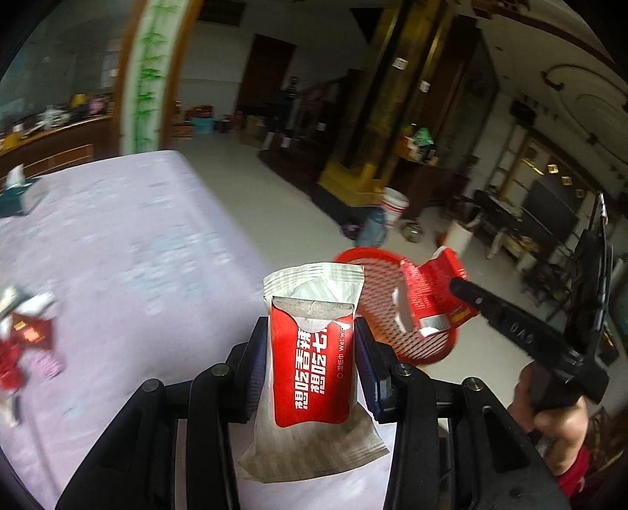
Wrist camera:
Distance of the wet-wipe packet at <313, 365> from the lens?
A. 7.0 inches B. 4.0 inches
B
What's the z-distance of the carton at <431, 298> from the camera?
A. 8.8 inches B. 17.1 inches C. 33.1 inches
A
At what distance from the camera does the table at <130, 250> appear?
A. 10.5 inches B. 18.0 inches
A
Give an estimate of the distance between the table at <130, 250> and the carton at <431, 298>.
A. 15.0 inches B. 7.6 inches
A
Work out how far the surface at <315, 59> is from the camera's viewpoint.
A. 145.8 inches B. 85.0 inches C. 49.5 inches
A
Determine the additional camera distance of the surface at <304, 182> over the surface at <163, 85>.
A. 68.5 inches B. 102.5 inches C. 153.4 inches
A
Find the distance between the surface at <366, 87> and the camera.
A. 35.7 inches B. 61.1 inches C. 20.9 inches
B
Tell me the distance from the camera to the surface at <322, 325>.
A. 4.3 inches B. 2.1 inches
A
